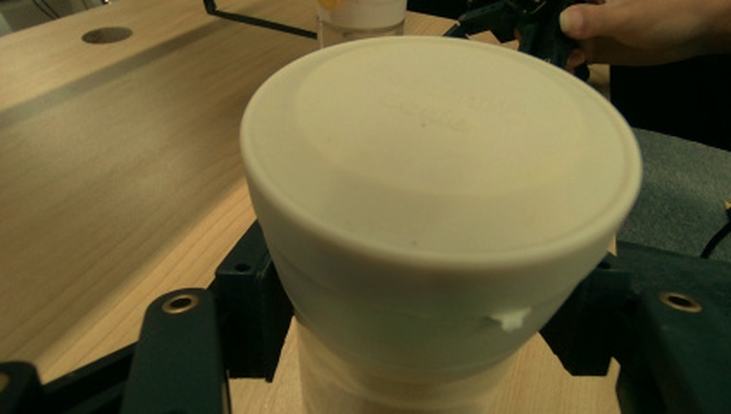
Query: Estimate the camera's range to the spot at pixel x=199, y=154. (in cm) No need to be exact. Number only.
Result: 23
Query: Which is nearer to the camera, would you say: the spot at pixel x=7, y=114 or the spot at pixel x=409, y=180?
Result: spot at pixel x=409, y=180
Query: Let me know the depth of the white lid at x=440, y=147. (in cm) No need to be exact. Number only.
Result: 6
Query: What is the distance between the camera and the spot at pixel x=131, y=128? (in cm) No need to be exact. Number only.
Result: 24
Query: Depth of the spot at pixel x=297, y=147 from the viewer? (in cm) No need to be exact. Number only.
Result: 6
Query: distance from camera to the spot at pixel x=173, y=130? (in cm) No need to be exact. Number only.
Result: 24
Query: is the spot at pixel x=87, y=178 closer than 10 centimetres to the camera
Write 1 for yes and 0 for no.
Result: 0
